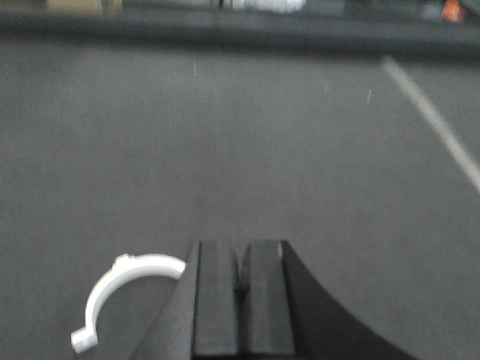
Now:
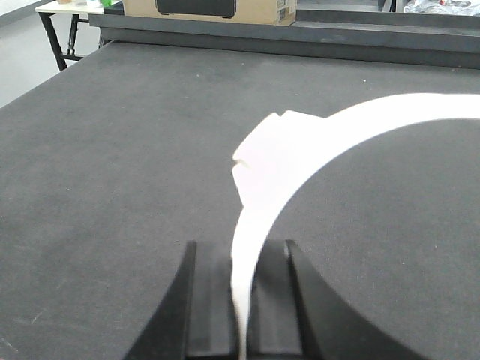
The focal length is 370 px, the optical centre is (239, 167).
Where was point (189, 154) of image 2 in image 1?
out of view
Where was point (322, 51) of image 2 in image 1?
[150, 34]
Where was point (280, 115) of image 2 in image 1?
hidden
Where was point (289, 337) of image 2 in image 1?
on the gripper
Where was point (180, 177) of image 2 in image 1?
out of view
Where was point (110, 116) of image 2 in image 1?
out of view
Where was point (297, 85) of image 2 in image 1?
[126, 73]
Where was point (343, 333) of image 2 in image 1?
on the gripper
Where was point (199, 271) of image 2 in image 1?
on the gripper
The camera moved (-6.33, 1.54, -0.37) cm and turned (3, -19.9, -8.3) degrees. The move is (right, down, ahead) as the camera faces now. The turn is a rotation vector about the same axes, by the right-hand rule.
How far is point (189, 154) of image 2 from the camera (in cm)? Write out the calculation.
In image 1: out of view, so can't triangulate
Depth by eye ≈ 68.4 cm
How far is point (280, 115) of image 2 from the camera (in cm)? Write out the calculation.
In image 1: hidden, so can't triangulate
Depth by eye ≈ 79.0 cm
